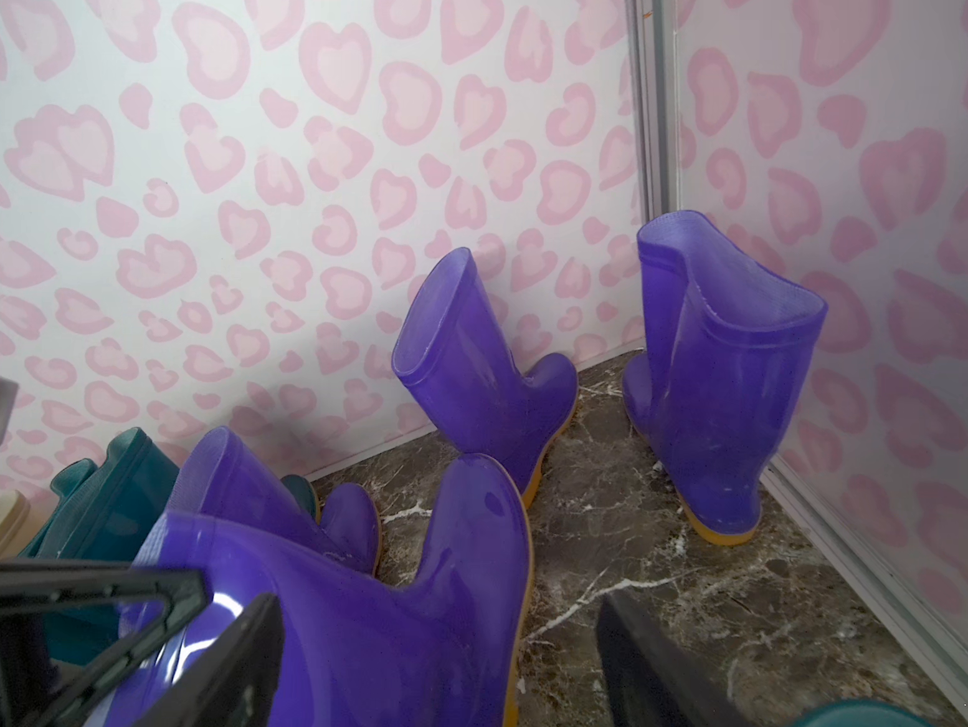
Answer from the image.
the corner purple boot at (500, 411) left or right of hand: right
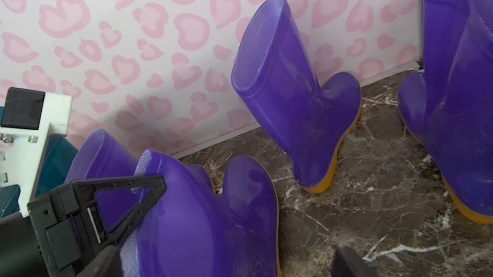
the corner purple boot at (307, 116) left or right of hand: right
